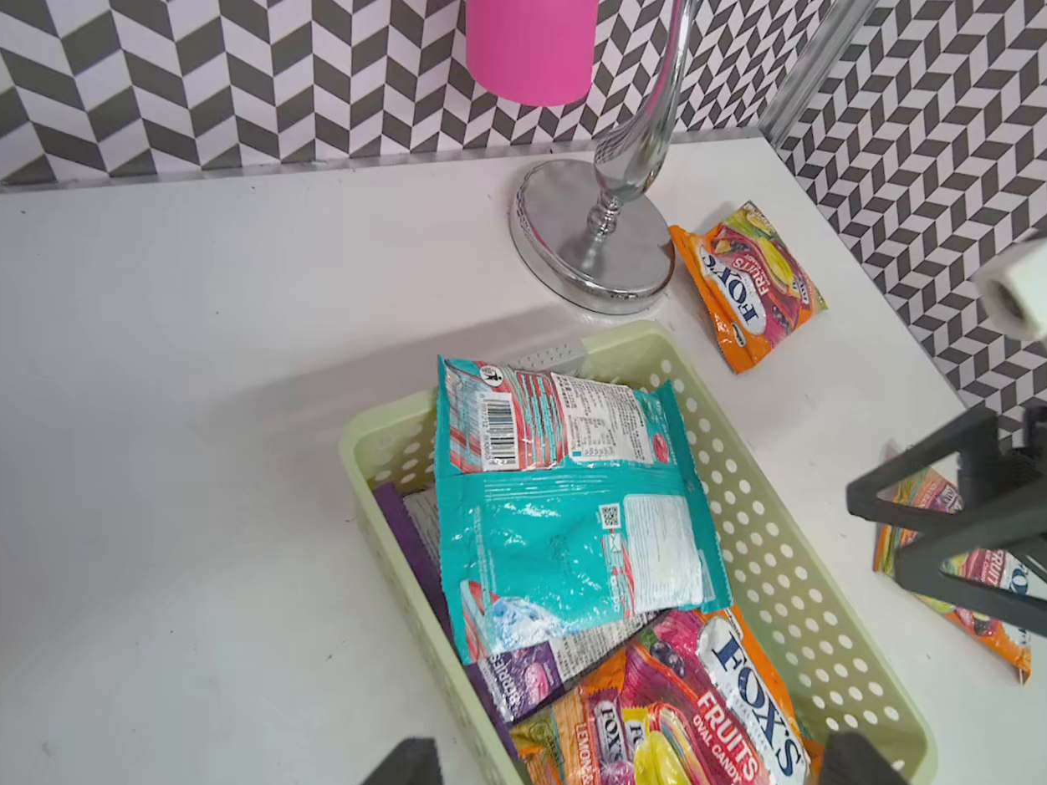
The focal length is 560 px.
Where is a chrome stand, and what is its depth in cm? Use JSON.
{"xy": [587, 221], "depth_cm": 49.8}
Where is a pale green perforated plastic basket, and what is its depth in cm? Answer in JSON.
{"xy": [844, 685], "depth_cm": 34.7}
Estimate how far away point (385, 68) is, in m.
0.40
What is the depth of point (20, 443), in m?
0.28
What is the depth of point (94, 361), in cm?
31.1
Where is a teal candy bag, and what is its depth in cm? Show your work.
Location: (576, 522)
Opposite edges: (539, 372), (594, 626)
Span in pixels = √((594 - 539)² + (626 - 372)²) = 260 px
Physical span ≈ 13.4 cm
Distance = focal length × physical span / span in pixels = 560 × 13.4 / 260 = 28.9 cm
